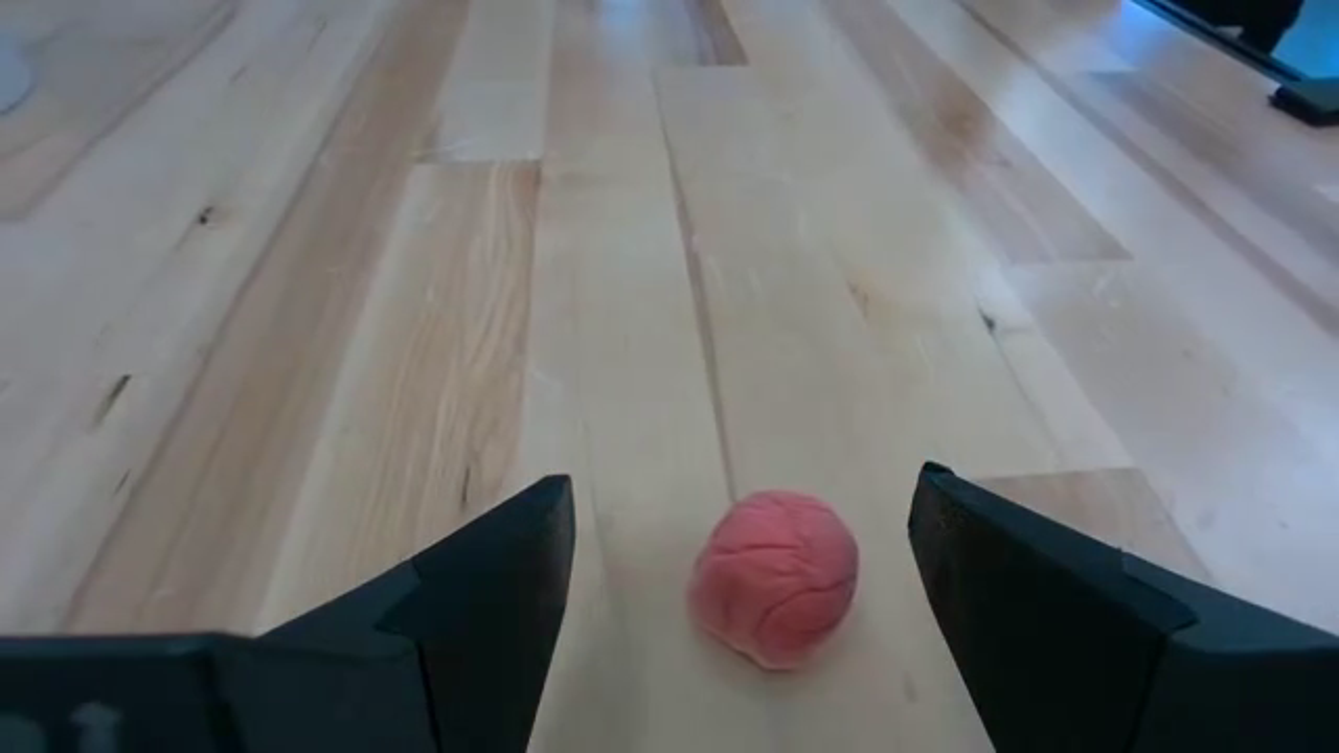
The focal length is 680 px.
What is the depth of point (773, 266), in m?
0.20
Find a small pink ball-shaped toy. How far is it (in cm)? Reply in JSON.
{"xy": [779, 561], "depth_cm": 10.8}
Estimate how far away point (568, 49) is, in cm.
31.2
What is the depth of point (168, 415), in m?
0.15
